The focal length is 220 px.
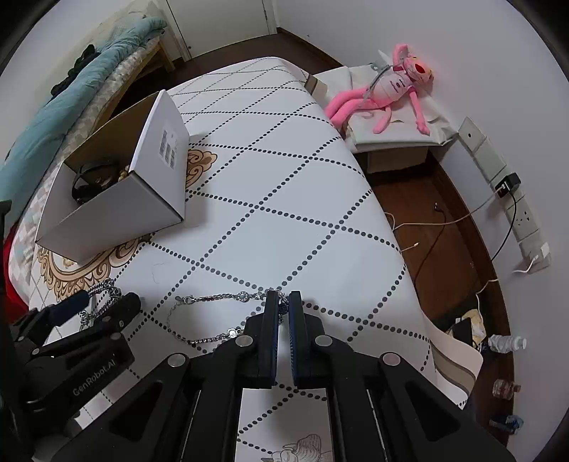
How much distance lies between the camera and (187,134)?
20.6 centimetres

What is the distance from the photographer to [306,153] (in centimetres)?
17.8

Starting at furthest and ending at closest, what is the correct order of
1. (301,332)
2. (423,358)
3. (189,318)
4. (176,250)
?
1. (176,250)
2. (189,318)
3. (423,358)
4. (301,332)

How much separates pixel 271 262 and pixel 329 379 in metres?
0.10

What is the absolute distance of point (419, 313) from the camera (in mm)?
122

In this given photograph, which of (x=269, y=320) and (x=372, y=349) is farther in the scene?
(x=372, y=349)

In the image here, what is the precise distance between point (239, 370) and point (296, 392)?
79 millimetres

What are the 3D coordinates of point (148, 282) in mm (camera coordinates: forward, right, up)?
(156, -113, -34)

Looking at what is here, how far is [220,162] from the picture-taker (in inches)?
7.47

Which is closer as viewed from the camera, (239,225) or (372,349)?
(372,349)

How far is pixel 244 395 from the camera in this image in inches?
4.63

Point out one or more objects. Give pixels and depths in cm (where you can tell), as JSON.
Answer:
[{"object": "round table", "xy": [285, 199], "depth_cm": 16.5}, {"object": "thin silver chain", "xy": [213, 297]}, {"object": "pink plush toy", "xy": [388, 89], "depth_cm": 47.8}, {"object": "power strip", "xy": [512, 213]}]

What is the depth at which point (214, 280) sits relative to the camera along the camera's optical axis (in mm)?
150

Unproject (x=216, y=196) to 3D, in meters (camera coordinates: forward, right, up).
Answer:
(0.176, -0.056, 0.037)

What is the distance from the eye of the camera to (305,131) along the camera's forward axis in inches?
7.44

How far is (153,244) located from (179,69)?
6.834ft

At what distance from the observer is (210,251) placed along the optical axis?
15.8 cm

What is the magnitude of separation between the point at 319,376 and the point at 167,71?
2352 mm
